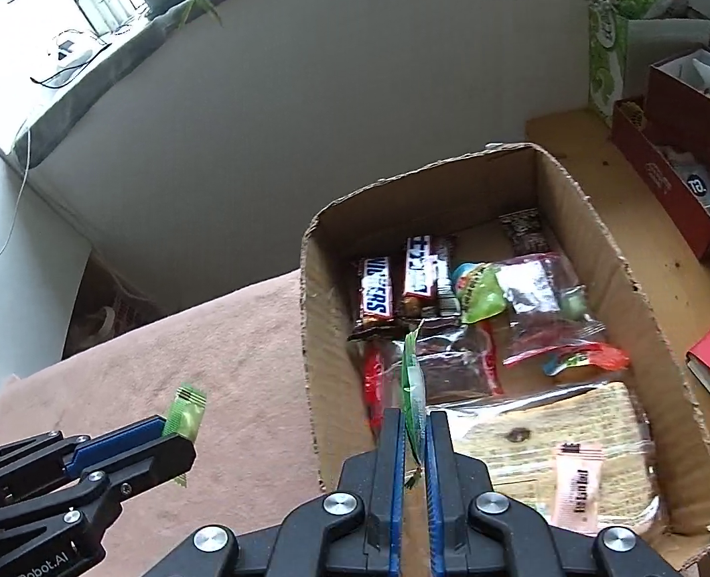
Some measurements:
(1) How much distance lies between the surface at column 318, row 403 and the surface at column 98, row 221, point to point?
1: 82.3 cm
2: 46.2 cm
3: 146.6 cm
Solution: 1
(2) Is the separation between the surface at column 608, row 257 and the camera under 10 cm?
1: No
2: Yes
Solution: 1
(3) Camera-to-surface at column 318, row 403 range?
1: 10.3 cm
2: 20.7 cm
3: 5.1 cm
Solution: 2
